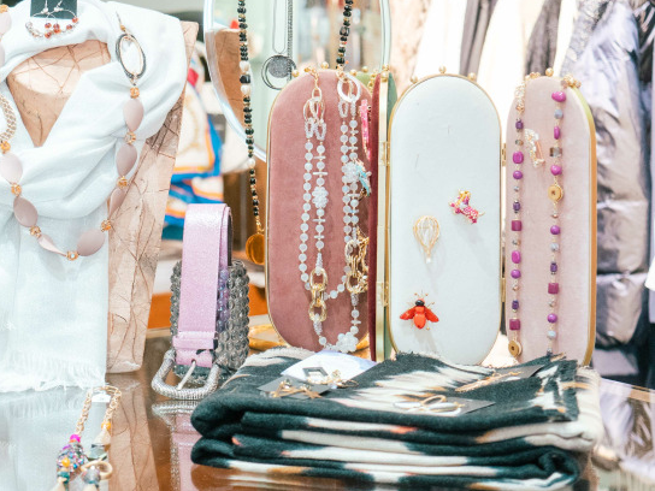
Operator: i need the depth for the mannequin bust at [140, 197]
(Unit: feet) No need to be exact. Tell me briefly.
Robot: Roughly 5 feet from the viewpoint.
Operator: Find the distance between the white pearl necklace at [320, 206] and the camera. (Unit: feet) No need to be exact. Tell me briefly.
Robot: Looks like 5 feet.
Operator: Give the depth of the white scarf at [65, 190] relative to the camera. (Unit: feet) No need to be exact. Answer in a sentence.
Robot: I'd estimate 5 feet.
